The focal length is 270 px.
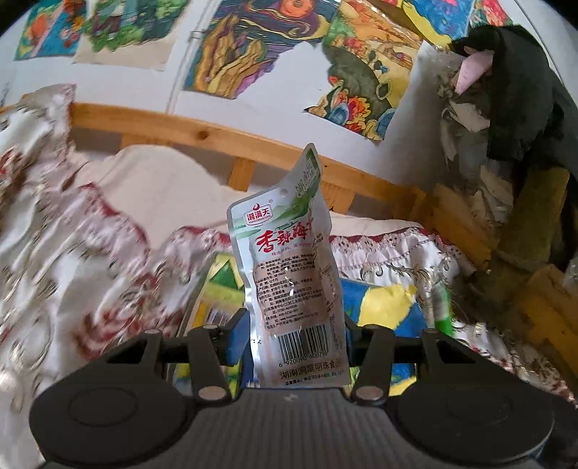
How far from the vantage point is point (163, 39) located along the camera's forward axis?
0.399 meters

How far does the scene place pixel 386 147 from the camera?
0.680 m

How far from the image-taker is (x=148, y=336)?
8.4 cm

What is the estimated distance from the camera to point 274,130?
590 mm

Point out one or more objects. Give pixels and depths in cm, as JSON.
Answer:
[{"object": "wooden bed rail", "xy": [224, 141], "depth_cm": 51.8}]

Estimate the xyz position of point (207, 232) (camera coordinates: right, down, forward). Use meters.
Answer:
(-0.138, -0.030, 0.426)

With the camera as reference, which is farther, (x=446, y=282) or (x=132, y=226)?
(x=446, y=282)

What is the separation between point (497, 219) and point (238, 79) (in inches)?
26.02

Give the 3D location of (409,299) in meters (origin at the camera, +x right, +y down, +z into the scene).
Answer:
(0.214, 0.088, 0.447)

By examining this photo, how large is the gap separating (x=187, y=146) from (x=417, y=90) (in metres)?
0.628

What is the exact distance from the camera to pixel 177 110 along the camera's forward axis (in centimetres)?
50.6

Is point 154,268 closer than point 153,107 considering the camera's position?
Yes

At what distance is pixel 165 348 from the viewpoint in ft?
0.277

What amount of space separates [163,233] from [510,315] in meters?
0.710

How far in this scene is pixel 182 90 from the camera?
0.483 metres

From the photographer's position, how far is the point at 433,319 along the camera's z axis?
1.453 ft

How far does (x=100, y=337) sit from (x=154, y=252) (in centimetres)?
16.7

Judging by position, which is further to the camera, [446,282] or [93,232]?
[446,282]
